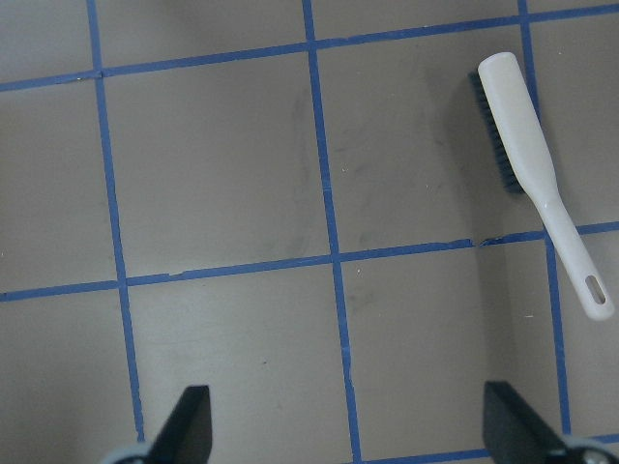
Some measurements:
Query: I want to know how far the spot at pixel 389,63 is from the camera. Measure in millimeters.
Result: Approximately 496 millimeters.
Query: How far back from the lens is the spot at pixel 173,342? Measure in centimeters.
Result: Approximately 51.3 centimeters.
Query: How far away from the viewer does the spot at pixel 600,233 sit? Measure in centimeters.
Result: Approximately 49.7 centimeters.
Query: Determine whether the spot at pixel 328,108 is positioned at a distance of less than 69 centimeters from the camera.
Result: Yep.
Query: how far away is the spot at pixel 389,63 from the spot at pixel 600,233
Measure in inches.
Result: Approximately 11.8 inches.
